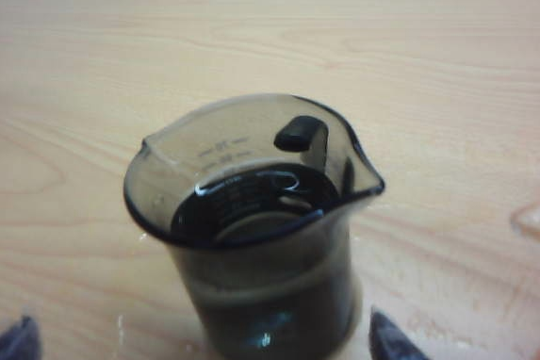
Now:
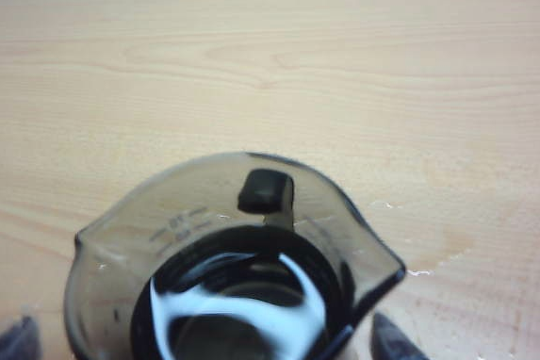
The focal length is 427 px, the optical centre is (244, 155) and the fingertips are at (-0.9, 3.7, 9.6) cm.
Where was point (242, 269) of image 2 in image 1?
[272, 199]
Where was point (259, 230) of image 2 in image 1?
[289, 165]
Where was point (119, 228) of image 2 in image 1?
[175, 141]
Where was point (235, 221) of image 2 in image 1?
[270, 156]
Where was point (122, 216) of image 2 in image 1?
[180, 132]
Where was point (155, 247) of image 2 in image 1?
[202, 163]
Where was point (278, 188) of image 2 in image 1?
[310, 130]
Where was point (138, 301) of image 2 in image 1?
[183, 201]
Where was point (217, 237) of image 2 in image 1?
[256, 165]
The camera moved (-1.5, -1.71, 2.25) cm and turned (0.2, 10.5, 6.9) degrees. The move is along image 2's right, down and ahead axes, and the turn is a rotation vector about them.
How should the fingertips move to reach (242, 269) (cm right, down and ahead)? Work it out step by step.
Same point in image 1: (272, 199)
Lens distortion: small
Without the rotation = (272, 199) rotated by (-0.2, -10.5, -6.9) degrees = (199, 202)
Disparity in y = 202 - 269 = -67 px
Pixels from centre = 202 - 155 = 47 px
Depth = (focal length * move down - pixels from centre * move ahead) / disparity = (427 * (-1.71) - 47 * 2.25) / (-67) = (-730.17 - 105.75) / (-67) = -835.92 / (-67) = 12.5 cm
Right of the camera = (x - centre x) * depth / focal length = (242 - 244) * 12.5 / 427 = -0.1 cm
Down from the camera = (y - centre y) * depth / focal length = (269 - 155) * 12.5 / 427 = 3.3 cm
Offset = (right, down, depth) - fingertips = (-0.1, 3.3, 12.5) - (-0.9, 3.7, 9.6) = (0.8, -0.4, 2.9) cm
Between the fingers? no
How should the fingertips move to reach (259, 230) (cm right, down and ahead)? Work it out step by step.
Same point in image 1: (289, 165)
Lens distortion: small
Without the rotation = (289, 165) rotated by (-0.2, -10.5, -6.9) degrees = (212, 166)
Disparity in y = 166 - 230 = -64 px
Pixels from centre = 166 - 155 = 11 px
Depth = (focal length * move down - pixels from centre * move ahead) / disparity = (427 * (-1.71) - 11 * 2.25) / (-64) = (-730.17 - 24.75) / (-64) = -754.92 / (-64) = 11.8 cm
Right of the camera = (x - centre x) * depth / focal length = (259 - 244) * 11.8 / 427 = 0.4 cm
Down from the camera = (y - centre y) * depth / focal length = (230 - 155) * 11.8 / 427 = 2.1 cm
Offset = (right, down, depth) - fingertips = (0.4, 2.1, 11.8) - (-0.9, 3.7, 9.6) = (1.3, -1.6, 2.2) cm
Between the fingers? no
